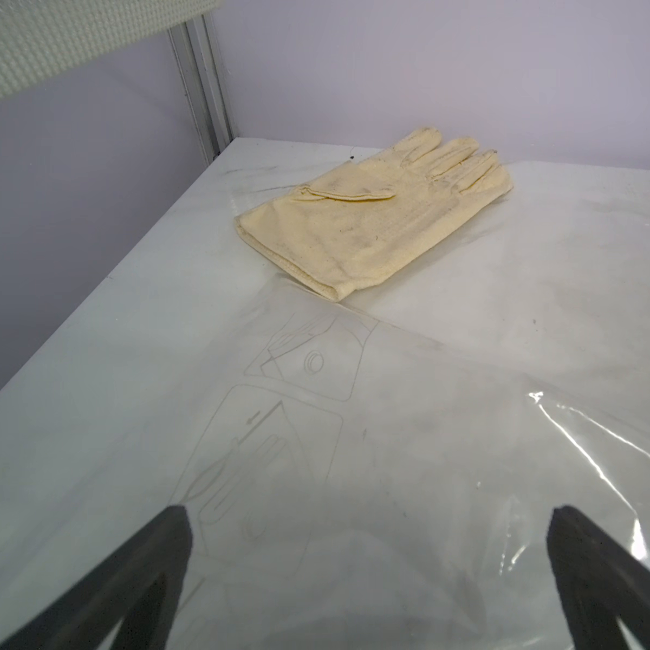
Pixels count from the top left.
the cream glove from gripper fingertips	24.7 cm
